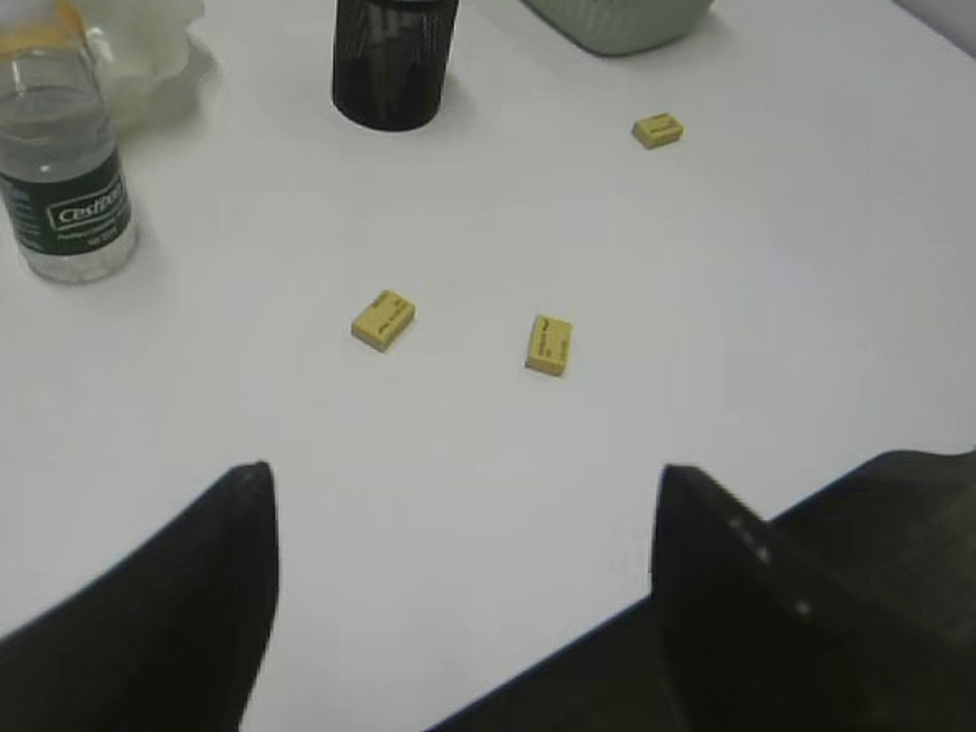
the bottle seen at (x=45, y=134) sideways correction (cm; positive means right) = -18.2
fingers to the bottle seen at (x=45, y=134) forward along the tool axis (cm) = 26.6
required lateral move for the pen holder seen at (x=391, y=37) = left
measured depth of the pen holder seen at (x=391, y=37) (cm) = 50.8
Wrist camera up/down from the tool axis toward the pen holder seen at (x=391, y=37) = up
